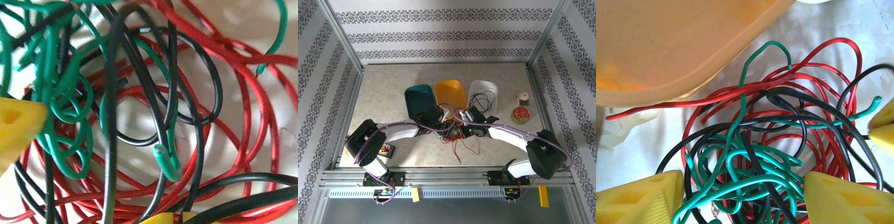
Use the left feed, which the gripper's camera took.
more distant of pixel column 211, row 103 / pixel column 1, row 148: pixel column 211, row 103
distance pixel column 170, row 26 to pixel column 167, row 82 (centimetres): 2.8
pixel column 167, row 82 camera range (centimetres): 13.8
true distance pixel column 70, row 201 to pixel column 5, row 5 (centimetres): 9.4
camera-to-pixel column 70, row 201 distance (centimetres): 13.8
distance camera to pixel column 170, row 26 (centimetres): 12.3
lens-to-pixel column 5, row 5 distance (centimetres): 12.6
